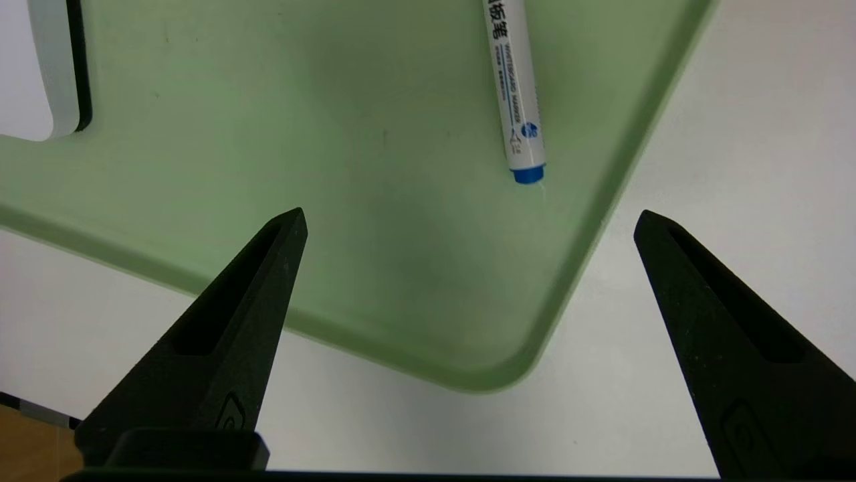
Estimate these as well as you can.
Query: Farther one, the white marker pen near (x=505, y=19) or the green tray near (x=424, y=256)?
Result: the green tray
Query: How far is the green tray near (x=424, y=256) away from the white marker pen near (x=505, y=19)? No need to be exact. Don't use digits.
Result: one hundred fourteen millimetres
